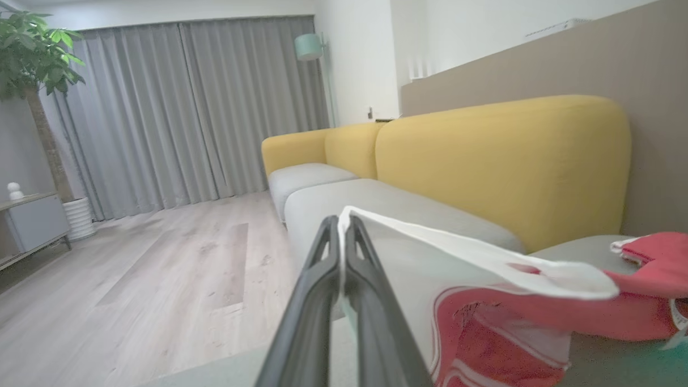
<question>The spot at 221,138 is less than 5 m from camera, true? (yes/no)</question>
<answer>Yes</answer>
<question>Which of these is closer to the viewer: the spot at 308,75 or the spot at 200,279?</question>
<answer>The spot at 200,279</answer>
<question>Which is nearer to us in this shot, the spot at 71,306 or the spot at 231,120?</question>
<answer>The spot at 71,306</answer>
<question>So how far away from us is the spot at 165,136 in this picture? (in m)</question>
<answer>Approximately 3.14 m</answer>
